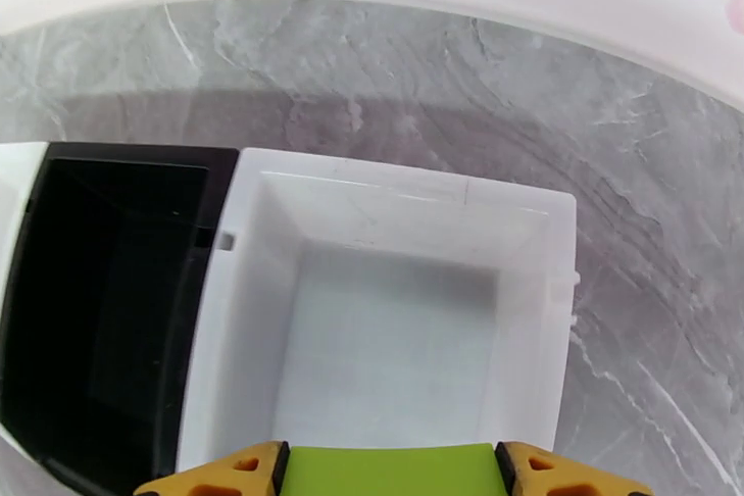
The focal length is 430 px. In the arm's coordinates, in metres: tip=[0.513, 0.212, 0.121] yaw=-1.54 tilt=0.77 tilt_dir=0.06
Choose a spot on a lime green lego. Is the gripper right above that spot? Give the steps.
Lime green lego: at (393, 489)
Where the gripper would land: (398, 464)
Offset right in the picture ≈ -0.001 m
Offset up in the picture ≈ -0.001 m
Picture right, in the arm's axes = (cos(yaw), sin(yaw)) = (cos(-1.54), sin(-1.54)) = (0.031, -1.000)
Picture up, in the arm's axes = (-sin(yaw), cos(yaw)) = (1.000, 0.031)
Move = offset right * picture right + offset up * picture up = -0.001 * (0.031, -1.000) + (-0.001) * (1.000, 0.031) = (-0.001, 0.001) m
Target = tip + move = (0.513, 0.212) + (-0.001, 0.001) = (0.512, 0.213) m
Length of the move = sqrt((-0.001)^2 + 0.001^2) = 0.001 m
Lined up (within 0.02 m)? 0.001 < 0.02, so yes
